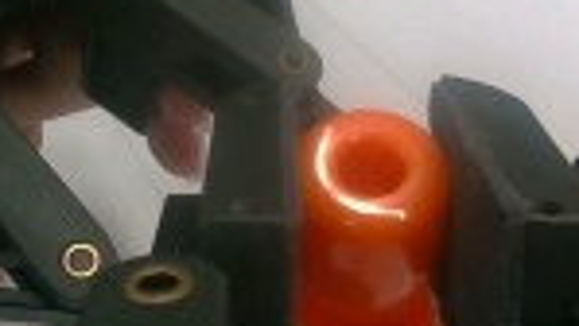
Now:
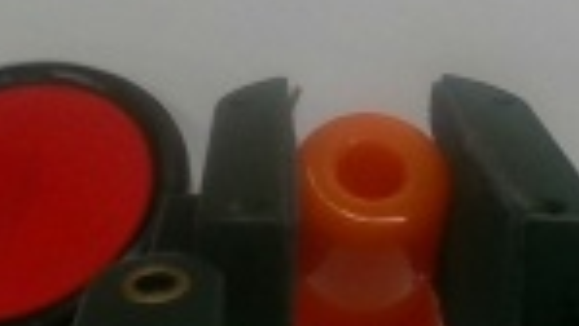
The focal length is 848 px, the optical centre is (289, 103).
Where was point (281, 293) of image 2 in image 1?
on the gripper
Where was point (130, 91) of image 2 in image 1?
out of view
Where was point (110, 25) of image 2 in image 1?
out of view
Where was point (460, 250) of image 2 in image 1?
on the gripper
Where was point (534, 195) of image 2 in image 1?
on the gripper
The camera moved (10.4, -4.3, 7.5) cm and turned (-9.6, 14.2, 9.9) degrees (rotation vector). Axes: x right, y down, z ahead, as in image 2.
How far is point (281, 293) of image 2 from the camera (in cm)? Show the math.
Same point in image 1: it moves with the camera, so can't triangulate
Depth ≈ 7.5 cm
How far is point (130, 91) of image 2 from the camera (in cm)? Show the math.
Same point in image 1: out of view, so can't triangulate
Depth ≈ 17.5 cm
